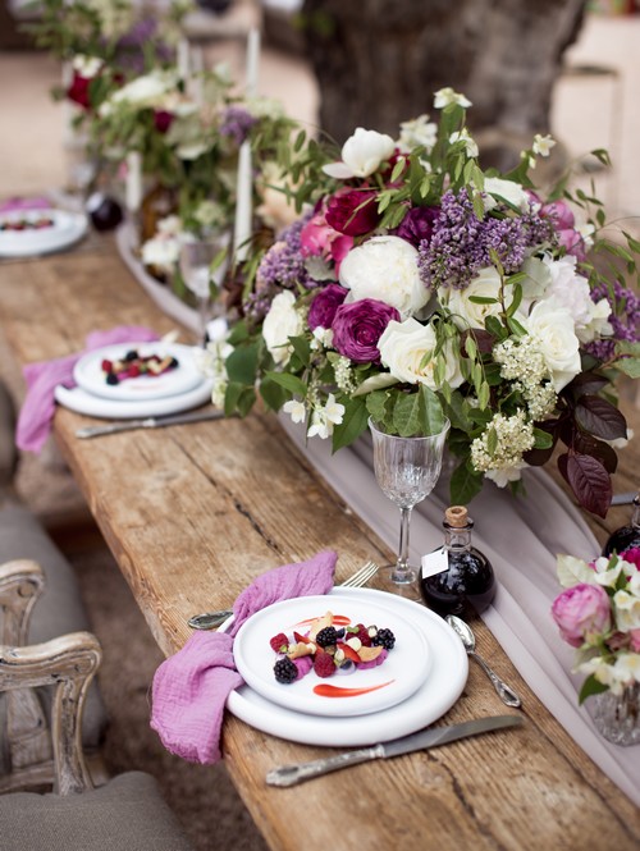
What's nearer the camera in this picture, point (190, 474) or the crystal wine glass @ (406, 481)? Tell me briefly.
The crystal wine glass @ (406, 481) is in front.

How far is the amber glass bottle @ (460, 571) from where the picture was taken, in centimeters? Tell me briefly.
Maybe 179 centimetres.

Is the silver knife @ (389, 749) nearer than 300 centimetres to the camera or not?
Yes

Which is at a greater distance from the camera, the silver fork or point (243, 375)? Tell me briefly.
Point (243, 375) is farther.

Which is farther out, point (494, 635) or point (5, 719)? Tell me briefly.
The more distant is point (5, 719).

